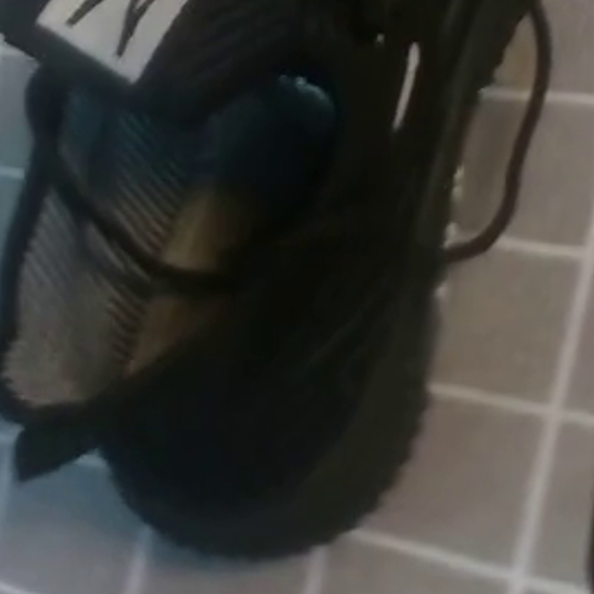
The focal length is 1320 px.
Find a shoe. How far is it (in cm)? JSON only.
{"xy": [272, 36], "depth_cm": 28.8}
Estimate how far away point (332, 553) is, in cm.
33.2
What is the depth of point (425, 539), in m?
0.32
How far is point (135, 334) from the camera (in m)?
0.32
